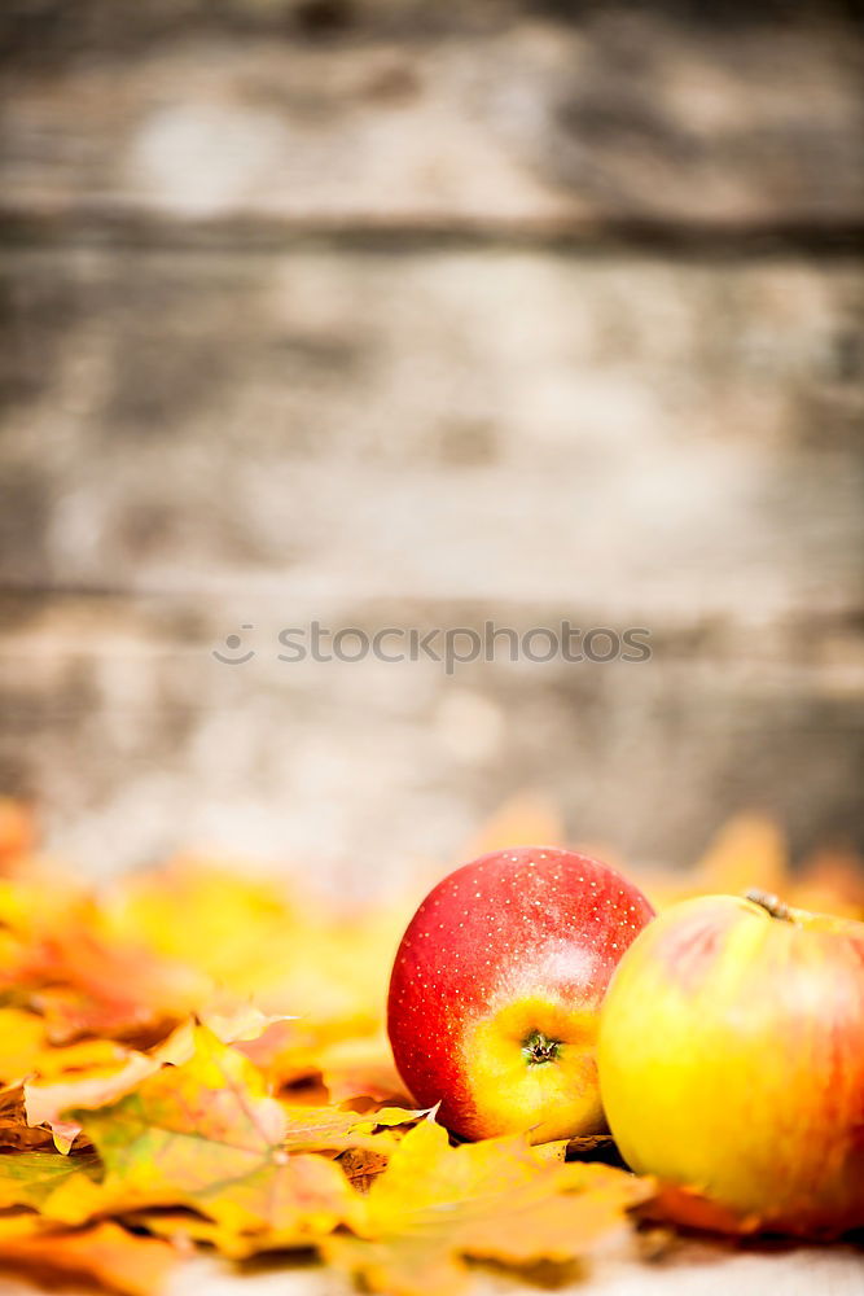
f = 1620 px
Guess the length of the red apple located at (512, 992).
Answer:
The true length of the red apple located at (512, 992), not its pixel size, is 7.5 cm.
